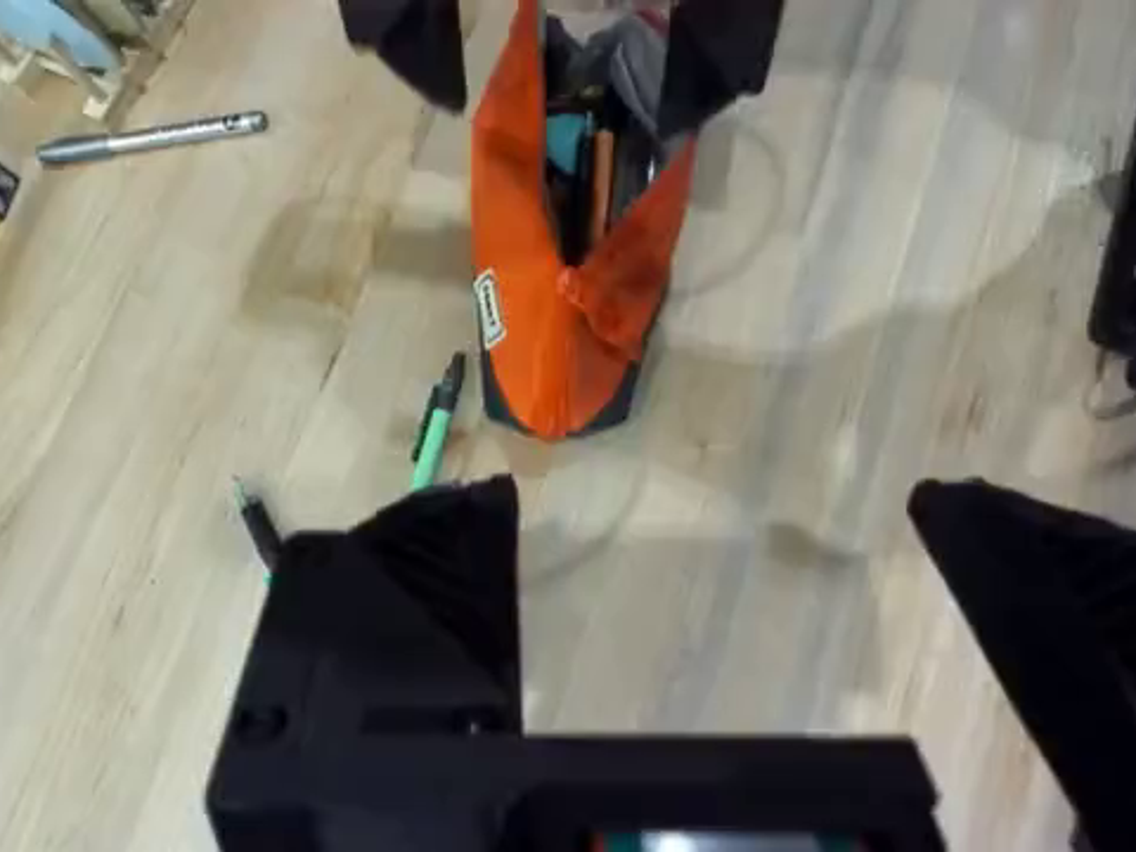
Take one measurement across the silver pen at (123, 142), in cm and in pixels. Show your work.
Real span ≈ 14.5 cm
Edges: (36, 156), (268, 121)
Span in the image = √((268 - 36)² + (156 - 121)²) = 235 px
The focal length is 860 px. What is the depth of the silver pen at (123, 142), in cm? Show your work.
Depth = focal length × real span / span in the image = 860 × 14.5 / 235 = 53.1 cm
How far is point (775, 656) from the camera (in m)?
0.429
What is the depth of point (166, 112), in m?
0.537
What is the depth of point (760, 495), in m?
0.448
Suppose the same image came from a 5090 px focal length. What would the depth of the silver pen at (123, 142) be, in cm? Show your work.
Depth = focal length × real span / span in the image = 5090 × 14.5 / 235 = 314.1 cm
